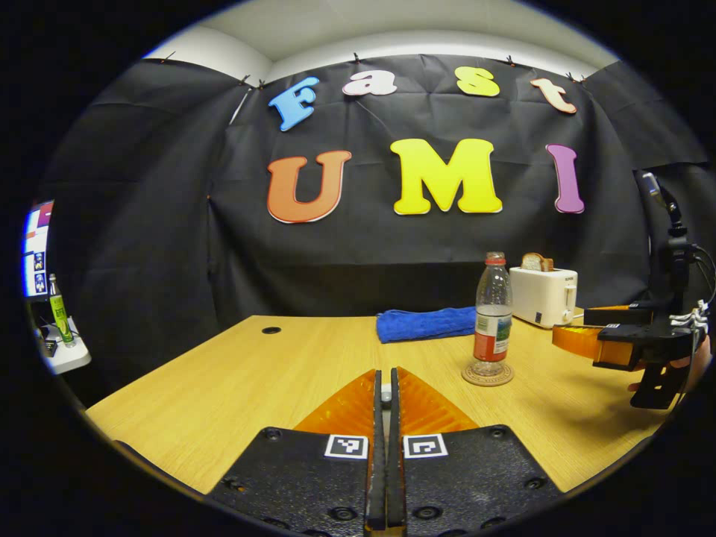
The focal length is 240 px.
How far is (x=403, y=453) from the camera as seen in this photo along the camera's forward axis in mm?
56

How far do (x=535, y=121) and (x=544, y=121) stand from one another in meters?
0.059

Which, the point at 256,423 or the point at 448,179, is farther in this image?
the point at 448,179

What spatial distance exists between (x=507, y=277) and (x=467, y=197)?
1.493 ft

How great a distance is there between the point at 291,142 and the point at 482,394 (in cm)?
101.1

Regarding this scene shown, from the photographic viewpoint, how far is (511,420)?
0.580 feet

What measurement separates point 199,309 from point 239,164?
0.639m

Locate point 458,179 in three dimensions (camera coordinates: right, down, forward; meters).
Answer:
(0.302, -0.318, 0.644)

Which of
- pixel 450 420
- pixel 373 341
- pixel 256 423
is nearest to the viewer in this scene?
pixel 450 420

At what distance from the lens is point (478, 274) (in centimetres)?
64.7

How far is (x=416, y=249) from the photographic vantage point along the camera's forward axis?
0.675 meters

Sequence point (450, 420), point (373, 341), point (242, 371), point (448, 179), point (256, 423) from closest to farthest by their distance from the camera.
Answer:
point (450, 420) → point (256, 423) → point (242, 371) → point (373, 341) → point (448, 179)

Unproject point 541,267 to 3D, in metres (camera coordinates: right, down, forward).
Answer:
(0.467, -0.007, 0.478)

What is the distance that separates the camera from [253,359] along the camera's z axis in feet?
1.291

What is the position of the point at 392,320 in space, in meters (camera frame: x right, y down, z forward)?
(0.087, 0.151, 0.590)

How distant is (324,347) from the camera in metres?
0.470

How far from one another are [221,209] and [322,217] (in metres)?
0.419

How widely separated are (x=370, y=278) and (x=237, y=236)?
50.8 cm

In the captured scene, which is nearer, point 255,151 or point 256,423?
point 256,423

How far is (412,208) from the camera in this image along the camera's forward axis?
0.679 metres

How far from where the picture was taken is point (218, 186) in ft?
2.569

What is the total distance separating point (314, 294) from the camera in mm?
740

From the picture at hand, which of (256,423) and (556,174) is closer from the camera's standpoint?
(256,423)
